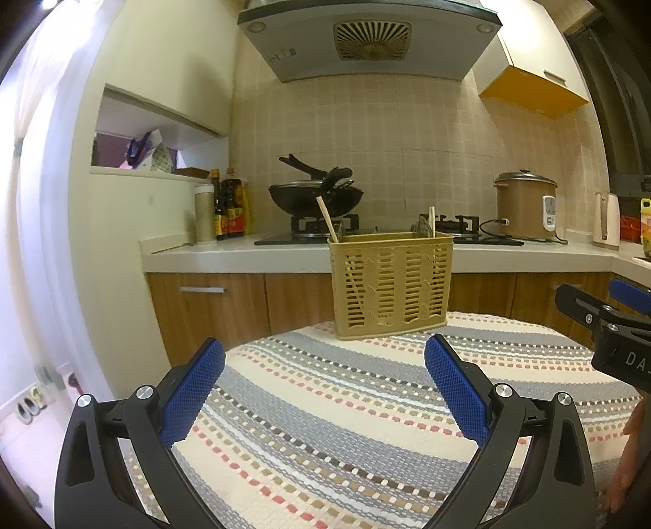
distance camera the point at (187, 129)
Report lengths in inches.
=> 33.0 inches
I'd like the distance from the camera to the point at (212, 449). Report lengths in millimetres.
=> 168 millimetres
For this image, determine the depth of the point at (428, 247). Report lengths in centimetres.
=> 33.4 centimetres
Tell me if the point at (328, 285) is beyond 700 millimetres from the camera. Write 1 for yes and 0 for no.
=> 0
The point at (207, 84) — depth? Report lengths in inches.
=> 30.8 inches
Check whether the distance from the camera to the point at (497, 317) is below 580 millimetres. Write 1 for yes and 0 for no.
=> 1
